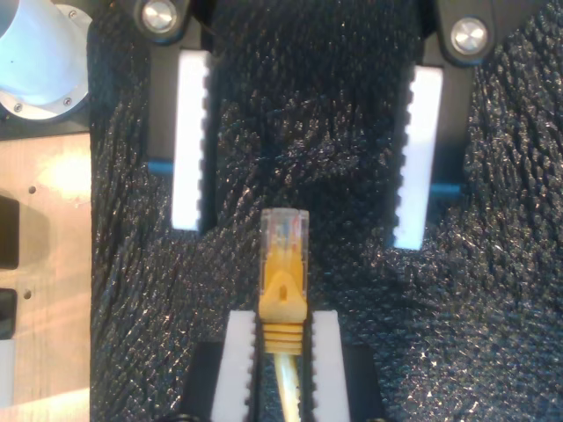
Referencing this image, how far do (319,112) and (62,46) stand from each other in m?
0.290

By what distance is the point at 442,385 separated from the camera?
0.371 meters

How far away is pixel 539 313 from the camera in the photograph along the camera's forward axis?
0.367 meters

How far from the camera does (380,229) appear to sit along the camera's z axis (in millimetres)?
395

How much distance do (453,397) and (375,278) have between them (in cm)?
9.5

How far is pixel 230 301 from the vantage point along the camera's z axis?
40.9cm

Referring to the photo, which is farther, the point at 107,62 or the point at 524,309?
the point at 107,62

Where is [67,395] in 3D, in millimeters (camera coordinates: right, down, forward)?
(-212, 179, 518)

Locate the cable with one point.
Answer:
[284,272]

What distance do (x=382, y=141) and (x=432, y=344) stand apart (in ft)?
0.494

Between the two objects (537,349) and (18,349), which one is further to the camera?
(18,349)

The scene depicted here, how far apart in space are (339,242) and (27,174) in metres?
0.358

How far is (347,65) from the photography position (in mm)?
419

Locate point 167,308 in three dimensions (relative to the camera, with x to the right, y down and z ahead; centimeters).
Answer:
(-9.4, 7.7, 41.8)

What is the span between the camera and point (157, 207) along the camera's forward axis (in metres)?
0.433

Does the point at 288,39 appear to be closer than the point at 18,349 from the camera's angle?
Yes

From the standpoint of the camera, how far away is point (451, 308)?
377mm

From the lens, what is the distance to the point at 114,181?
17.47 inches
